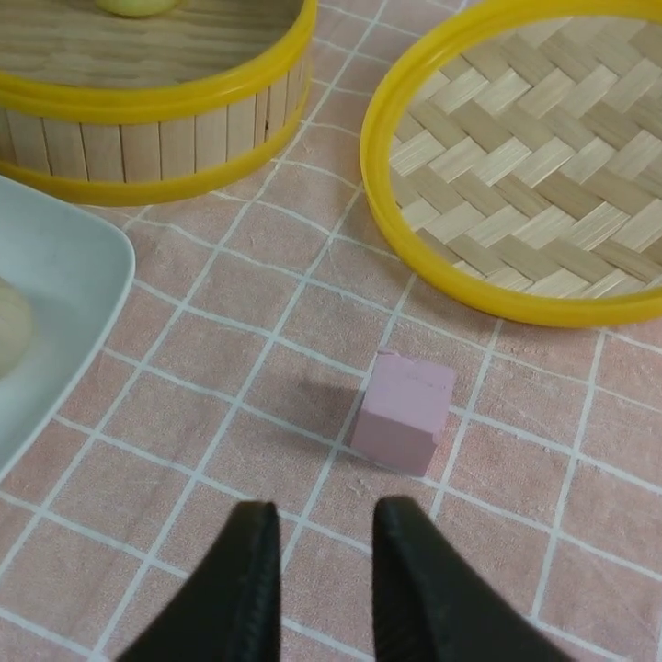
Input: The pink cube — how long is it? No need to be exact.
Output: 47 millimetres
